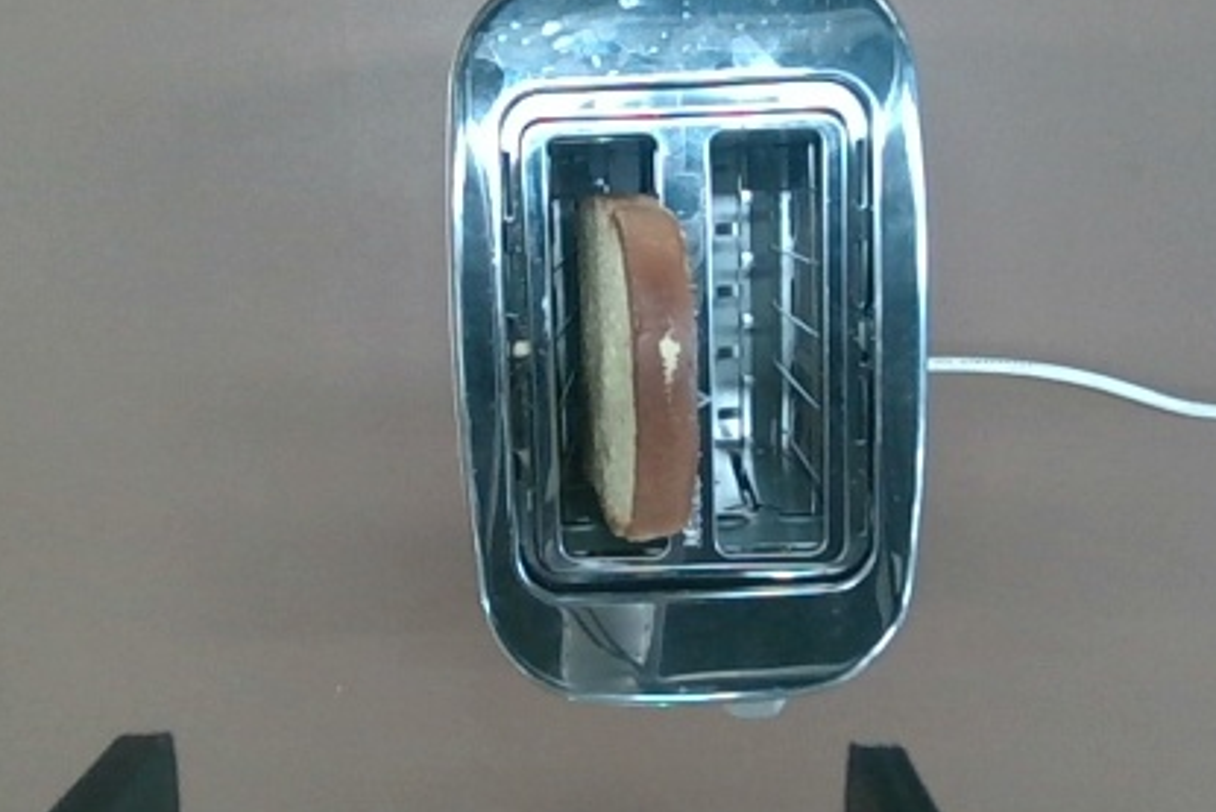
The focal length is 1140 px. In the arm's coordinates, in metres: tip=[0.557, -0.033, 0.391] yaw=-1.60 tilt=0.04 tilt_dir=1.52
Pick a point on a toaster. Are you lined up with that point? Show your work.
Toaster: pixel (681, 1)
Where the gripper would land: (585, 460)
Error right in the picture: about 0.033 m
Error up in the picture: about 0.147 m
Picture right, in the arm's axes = (cos(yaw), sin(yaw)) = (cos(-1.60), sin(-1.60)) = (-0.029, -1.000)
Picture up, in the arm's axes = (-sin(yaw), cos(yaw)) = (1.000, -0.029)
Move = error right * picture right + error up * picture up = 0.033 * (-0.029, -1.000) + 0.147 * (1.000, -0.029) = (0.146, -0.037) m
New position = tip + move = (0.557, -0.033) + (0.146, -0.037) = (0.703, -0.070) m
Distance to move = sqrt(0.146^2 + (-0.037)^2) = 0.151 m
Lined up (within 0.02 m)? 0.151 >= 0.02, so no
